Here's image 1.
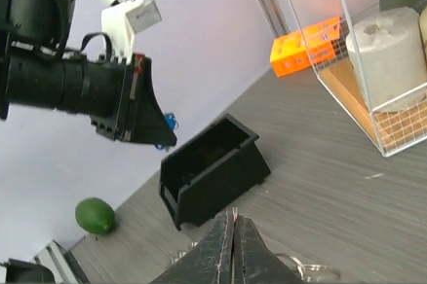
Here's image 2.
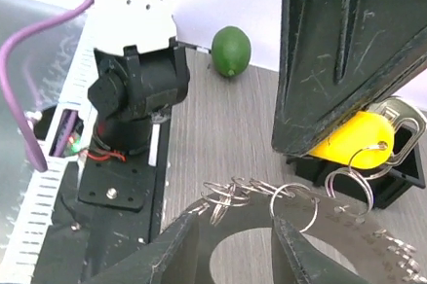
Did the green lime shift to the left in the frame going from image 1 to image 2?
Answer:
no
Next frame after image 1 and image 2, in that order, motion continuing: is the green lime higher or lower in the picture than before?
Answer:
higher
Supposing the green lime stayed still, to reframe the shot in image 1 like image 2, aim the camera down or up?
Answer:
down
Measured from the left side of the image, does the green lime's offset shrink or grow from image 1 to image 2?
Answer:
grow
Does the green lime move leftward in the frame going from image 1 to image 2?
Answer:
no
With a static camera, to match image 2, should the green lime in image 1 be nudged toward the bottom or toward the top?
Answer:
toward the top
